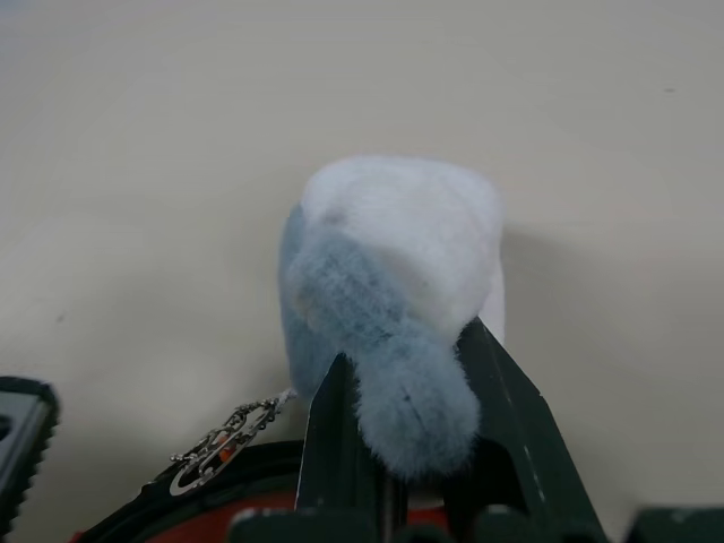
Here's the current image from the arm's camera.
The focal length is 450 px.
Along the viewing direction, how far away is the fluffy white-and-blue pom-pom?
Depth: 6.3 centimeters.
